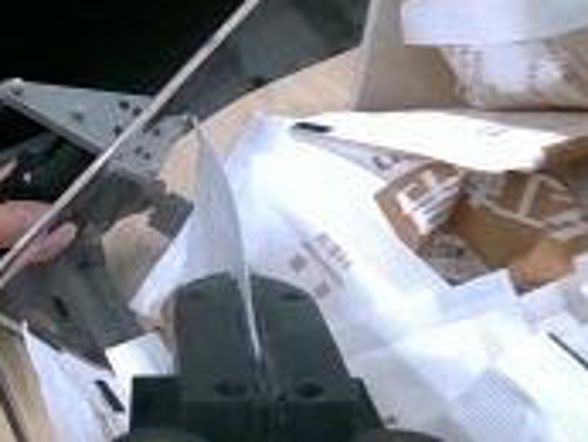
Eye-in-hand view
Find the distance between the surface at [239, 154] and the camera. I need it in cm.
15.5 centimetres

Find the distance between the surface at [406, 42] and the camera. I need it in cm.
16.3 centimetres

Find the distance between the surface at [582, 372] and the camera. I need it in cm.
9.8 centimetres

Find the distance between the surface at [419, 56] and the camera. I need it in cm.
16.3 centimetres

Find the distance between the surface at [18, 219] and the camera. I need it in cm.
32.1 centimetres

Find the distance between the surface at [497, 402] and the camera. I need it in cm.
9.7 centimetres

